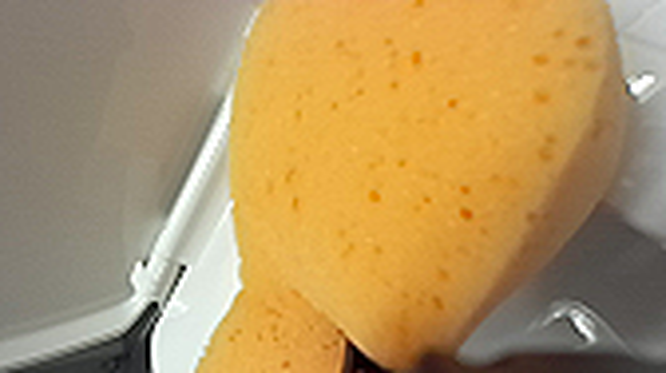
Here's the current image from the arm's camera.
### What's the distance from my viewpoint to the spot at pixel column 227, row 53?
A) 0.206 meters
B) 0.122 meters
A

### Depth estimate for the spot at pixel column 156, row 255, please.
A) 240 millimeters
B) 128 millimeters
A

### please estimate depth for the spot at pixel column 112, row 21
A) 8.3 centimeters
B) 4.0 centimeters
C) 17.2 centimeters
C

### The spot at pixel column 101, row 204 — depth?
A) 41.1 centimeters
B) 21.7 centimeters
B

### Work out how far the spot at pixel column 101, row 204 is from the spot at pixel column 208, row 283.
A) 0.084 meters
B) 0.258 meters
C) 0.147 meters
A

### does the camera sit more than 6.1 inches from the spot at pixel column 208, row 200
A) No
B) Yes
B

